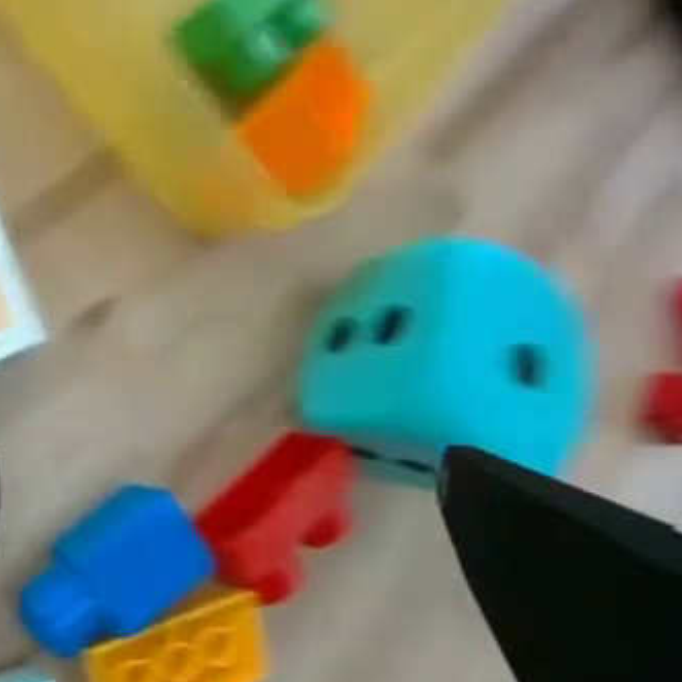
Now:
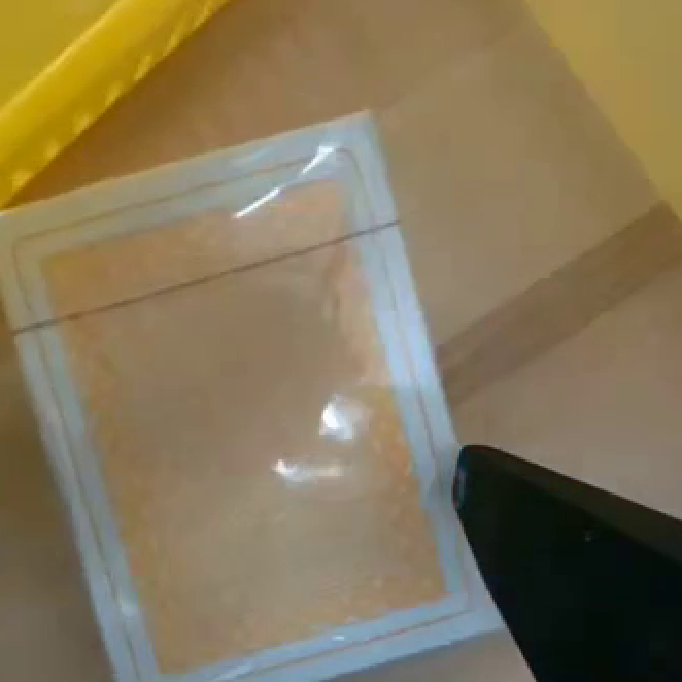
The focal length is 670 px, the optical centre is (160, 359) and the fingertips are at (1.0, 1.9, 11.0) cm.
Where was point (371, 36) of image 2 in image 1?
out of view
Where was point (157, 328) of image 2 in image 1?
out of view
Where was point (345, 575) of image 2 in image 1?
out of view
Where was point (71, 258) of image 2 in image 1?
out of view
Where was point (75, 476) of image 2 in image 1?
out of view
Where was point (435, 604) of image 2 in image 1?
[9, 328]
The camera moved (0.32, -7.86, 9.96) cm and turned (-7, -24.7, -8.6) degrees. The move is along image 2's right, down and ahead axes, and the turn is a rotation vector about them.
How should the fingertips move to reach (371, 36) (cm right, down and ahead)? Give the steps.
In image 1: out of view, so can't triangulate
Depth by eye ≈ 12.5 cm
Right of the camera = (x - centre x) · depth / focal length = (371 - 160) · 12.5 / 670 = 3.9 cm
Down from the camera = (y - centre y) · depth / focal length = (36 - 359) · 12.5 / 670 = -6.0 cm
Offset = (right, down, depth) - fingertips = (3.9, -6.0, 12.5) - (1.0, 1.9, 11.0) = (2.9, -7.9, 1.5) cm
If I closed now, would that point be between the fingertips? no
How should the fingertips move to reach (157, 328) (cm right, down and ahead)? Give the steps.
In image 1: out of view, so can't triangulate
Depth by eye ≈ 10.3 cm
Right of the camera = (x - centre x) · depth / focal length = (157 - 160) · 10.3 / 670 = 0.0 cm
Down from the camera = (y - centre y) · depth / focal length = (328 - 359) · 10.3 / 670 = -0.5 cm
Offset = (right, down, depth) - fingertips = (0.0, -0.5, 10.3) - (1.0, 1.9, 11.0) = (-1.0, -2.4, -0.7) cm
If I closed now, would that point be between the fingertips? no
